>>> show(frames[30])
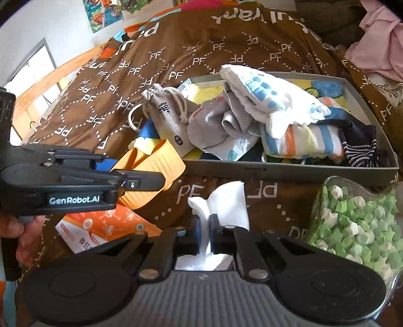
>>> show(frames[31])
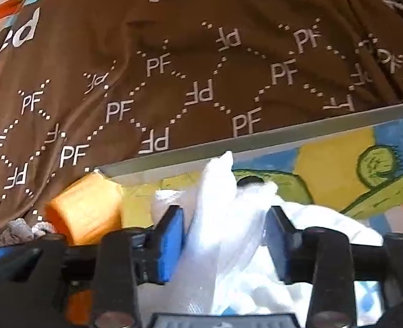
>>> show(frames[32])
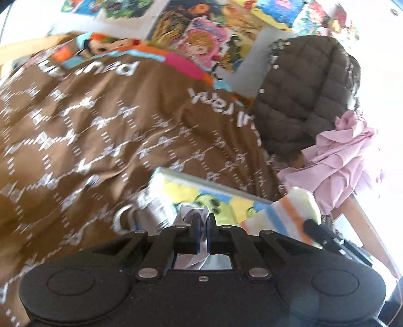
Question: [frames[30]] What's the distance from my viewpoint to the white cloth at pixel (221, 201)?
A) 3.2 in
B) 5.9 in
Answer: B

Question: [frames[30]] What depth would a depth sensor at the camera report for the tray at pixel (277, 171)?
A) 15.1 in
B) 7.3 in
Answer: B

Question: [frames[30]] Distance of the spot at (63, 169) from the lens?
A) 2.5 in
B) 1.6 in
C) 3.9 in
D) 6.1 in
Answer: C

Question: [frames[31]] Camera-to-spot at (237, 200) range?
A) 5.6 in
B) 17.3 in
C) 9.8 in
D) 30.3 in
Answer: A

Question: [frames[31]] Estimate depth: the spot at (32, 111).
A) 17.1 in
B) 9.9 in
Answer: A

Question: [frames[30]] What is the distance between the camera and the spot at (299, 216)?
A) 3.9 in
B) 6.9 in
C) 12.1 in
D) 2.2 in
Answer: B

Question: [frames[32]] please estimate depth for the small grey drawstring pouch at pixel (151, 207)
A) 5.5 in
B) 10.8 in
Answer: B

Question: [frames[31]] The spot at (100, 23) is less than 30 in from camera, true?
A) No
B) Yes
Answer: B

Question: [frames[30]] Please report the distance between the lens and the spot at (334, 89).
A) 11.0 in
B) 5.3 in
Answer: A

